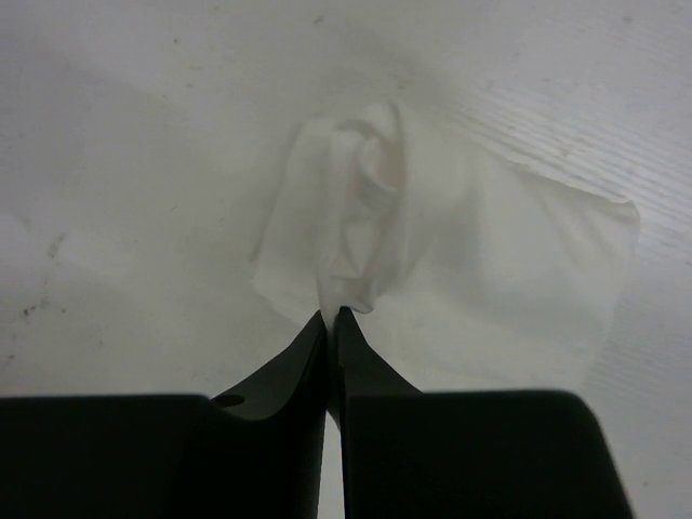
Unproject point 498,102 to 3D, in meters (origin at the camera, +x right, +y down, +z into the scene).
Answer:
(0.076, -0.081, 0.213)

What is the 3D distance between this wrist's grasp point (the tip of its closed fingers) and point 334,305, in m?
0.079

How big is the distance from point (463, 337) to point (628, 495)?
0.427 feet

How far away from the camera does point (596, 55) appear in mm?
204

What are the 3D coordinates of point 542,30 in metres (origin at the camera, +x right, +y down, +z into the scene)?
(0.095, -0.113, 0.205)

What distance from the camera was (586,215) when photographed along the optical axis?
0.214m

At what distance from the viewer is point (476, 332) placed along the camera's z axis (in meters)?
0.229

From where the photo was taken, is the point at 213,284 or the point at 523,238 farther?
the point at 213,284

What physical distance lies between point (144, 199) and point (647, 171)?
26.9 cm

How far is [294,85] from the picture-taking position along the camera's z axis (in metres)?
0.225

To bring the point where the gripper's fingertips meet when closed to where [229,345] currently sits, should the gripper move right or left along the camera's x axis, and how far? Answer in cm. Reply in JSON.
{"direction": "left", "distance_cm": 6.5}

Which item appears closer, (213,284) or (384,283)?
(384,283)

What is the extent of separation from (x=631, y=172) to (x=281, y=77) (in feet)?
0.608

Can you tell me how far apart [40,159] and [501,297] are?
10.92 inches

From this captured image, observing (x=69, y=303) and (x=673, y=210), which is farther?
(x=69, y=303)

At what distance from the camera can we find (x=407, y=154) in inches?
8.54

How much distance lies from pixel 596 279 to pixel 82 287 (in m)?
0.295

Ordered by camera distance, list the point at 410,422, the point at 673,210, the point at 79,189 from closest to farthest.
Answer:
the point at 410,422 < the point at 673,210 < the point at 79,189

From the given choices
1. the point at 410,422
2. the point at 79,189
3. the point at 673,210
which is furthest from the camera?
the point at 79,189

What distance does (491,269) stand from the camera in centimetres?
21.8

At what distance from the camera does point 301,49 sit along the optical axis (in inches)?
8.73

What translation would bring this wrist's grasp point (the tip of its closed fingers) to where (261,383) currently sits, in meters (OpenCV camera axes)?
(-0.012, 0.005, -0.064)

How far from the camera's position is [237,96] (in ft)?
0.754

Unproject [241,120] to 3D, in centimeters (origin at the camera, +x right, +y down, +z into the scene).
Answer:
(-5.8, -7.8, 23.1)

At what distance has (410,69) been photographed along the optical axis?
0.216 metres

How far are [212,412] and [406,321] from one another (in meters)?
0.199

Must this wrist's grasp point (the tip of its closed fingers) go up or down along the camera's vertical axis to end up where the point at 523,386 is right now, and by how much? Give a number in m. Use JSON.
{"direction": "down", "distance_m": 0.048}
